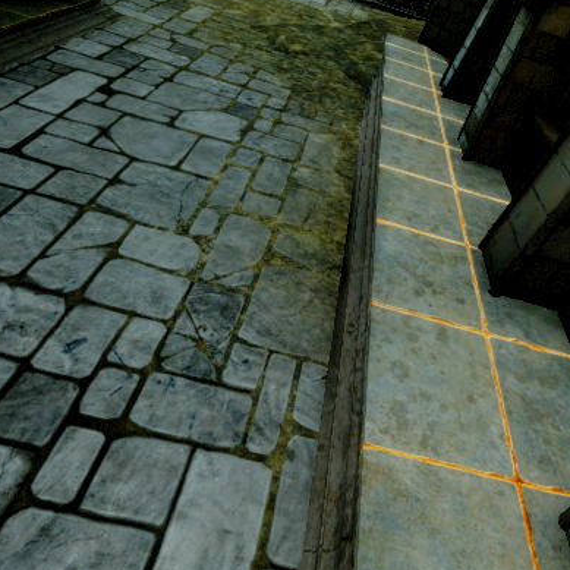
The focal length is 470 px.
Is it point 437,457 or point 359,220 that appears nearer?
point 437,457

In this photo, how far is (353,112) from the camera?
6819 millimetres

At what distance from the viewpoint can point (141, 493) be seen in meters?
2.71

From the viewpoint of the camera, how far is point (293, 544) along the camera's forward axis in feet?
8.71

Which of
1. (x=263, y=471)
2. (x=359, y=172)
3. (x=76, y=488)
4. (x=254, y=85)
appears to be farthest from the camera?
(x=254, y=85)

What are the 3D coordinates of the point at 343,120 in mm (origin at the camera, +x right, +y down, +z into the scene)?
(857, -2402, 6520)

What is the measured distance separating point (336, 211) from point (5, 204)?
2857 millimetres

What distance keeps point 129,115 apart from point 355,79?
168 inches

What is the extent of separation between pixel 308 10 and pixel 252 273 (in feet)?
31.2

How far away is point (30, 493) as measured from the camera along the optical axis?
8.63 ft

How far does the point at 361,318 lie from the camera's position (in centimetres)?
360

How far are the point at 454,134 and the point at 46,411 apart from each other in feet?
19.1

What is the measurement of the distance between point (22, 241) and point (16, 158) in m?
1.12

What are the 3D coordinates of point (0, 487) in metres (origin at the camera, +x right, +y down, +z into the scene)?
(-1.33, 0.93, 2.63)

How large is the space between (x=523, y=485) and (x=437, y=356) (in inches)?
35.7

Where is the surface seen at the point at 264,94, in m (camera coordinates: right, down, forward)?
(-0.29, -2.77, 6.56)

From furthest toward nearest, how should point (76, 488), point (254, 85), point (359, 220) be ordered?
1. point (254, 85)
2. point (359, 220)
3. point (76, 488)

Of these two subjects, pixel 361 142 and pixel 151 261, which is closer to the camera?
pixel 151 261

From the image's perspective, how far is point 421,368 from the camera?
3.21 meters

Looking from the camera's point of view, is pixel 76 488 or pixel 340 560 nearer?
pixel 340 560

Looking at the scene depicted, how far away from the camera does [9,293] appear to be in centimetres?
340

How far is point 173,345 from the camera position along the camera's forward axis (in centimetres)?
335

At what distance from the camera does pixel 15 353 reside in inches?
123
